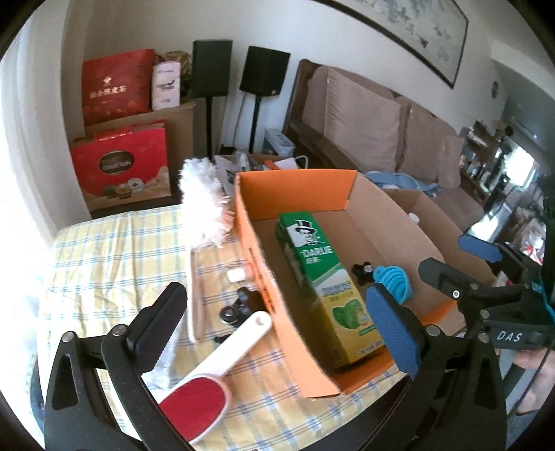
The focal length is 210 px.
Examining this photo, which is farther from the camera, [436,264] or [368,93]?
[368,93]

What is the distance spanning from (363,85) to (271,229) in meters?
1.015

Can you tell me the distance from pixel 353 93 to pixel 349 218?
0.780 metres

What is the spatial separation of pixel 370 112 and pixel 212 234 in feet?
3.340

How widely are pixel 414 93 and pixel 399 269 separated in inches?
64.64

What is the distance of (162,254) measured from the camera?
0.281 m

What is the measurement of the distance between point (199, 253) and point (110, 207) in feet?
1.609

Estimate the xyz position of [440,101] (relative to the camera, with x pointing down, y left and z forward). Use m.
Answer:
(-1.102, -1.482, 1.262)

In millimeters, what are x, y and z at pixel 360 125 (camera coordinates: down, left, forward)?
(-472, -408, 891)

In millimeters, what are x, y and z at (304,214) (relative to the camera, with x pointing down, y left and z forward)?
(-14, -44, 334)

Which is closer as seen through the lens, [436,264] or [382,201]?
[436,264]

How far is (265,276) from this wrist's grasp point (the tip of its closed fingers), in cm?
7.4

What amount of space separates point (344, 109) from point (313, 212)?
0.705 meters

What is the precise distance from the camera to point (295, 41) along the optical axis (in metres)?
0.765

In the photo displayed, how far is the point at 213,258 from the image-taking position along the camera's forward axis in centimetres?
29.6

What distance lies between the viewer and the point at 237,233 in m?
0.336

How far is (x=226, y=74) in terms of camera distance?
60.9 centimetres

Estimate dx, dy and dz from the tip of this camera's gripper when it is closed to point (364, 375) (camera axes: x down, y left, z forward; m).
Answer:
(0.092, -0.074, 0.003)

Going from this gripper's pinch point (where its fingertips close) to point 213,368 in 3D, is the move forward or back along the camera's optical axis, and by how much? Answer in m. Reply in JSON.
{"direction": "forward", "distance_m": 0.040}

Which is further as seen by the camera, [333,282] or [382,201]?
[382,201]

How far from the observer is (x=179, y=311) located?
0.091 m

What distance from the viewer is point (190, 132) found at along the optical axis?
2.031ft

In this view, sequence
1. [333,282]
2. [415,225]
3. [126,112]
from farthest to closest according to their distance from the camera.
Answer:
[126,112] → [415,225] → [333,282]

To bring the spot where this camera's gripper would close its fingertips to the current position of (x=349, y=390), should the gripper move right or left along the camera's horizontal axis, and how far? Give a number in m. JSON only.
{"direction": "right", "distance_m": 0.054}

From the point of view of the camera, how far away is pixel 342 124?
2.817 ft

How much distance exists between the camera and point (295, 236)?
294 mm

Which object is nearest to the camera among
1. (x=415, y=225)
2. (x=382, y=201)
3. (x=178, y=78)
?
(x=415, y=225)
